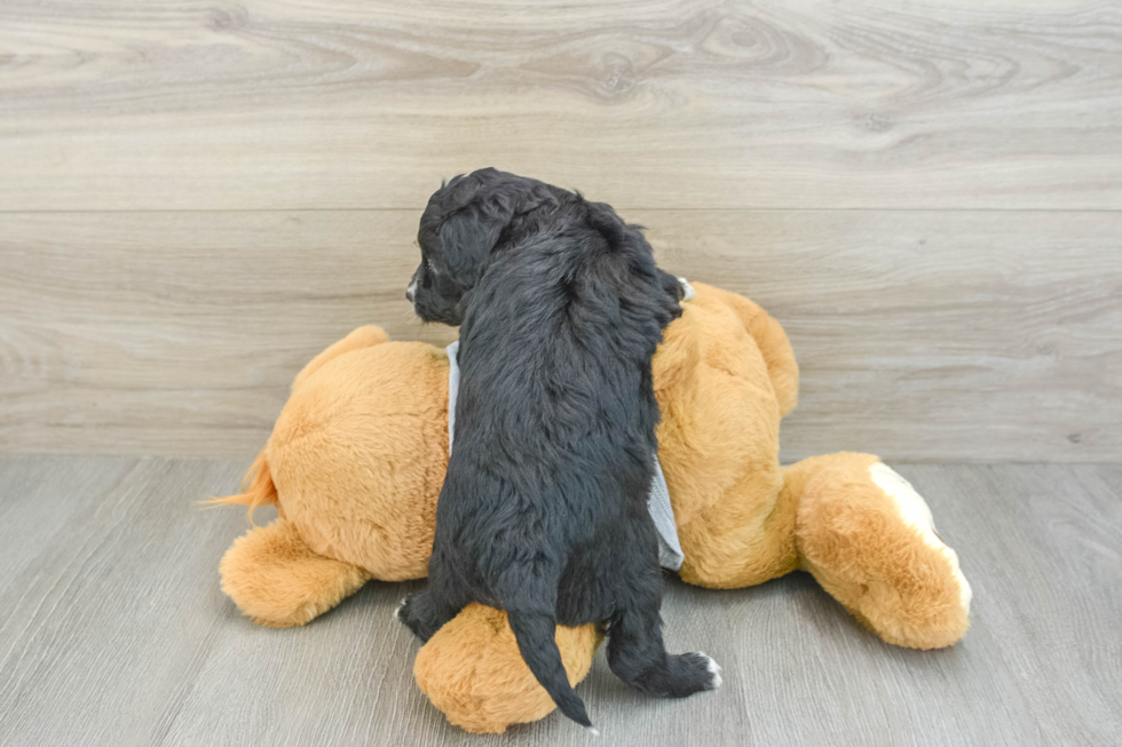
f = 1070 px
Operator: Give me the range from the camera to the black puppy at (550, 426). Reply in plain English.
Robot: Estimated at 54.1 centimeters.
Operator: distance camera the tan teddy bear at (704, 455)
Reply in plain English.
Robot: Close to 62.8 centimeters.
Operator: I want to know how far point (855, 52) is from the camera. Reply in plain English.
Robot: Maybe 71.8 centimeters.
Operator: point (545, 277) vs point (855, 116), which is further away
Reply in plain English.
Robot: Point (855, 116), it's more distant.
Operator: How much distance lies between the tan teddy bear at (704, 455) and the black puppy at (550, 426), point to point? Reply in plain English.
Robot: 12.7 centimeters
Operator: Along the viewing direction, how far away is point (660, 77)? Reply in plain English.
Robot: The camera is 72.6 centimeters from point (660, 77).
